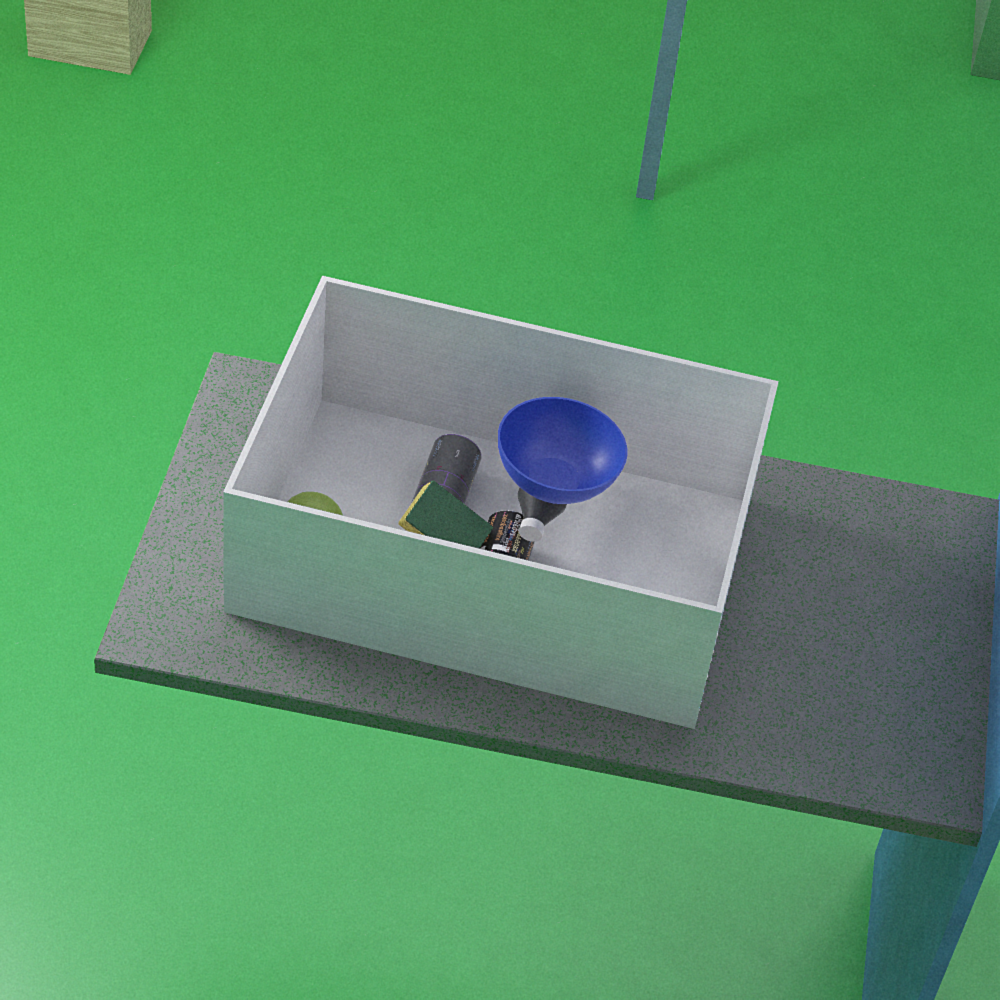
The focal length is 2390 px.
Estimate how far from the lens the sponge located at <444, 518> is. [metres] Approx. 2.98m
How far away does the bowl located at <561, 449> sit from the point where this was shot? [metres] Approx. 3.03m
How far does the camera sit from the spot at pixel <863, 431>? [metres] Approx. 4.50m
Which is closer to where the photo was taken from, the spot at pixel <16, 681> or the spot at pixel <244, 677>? The spot at pixel <244, 677>
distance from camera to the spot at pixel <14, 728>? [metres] Approx. 3.87m
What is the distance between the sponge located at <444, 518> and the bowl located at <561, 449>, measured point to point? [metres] Approx. 0.18m
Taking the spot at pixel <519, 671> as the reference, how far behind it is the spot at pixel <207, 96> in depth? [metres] Approx. 2.11m
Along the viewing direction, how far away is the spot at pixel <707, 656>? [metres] Approx. 2.81m
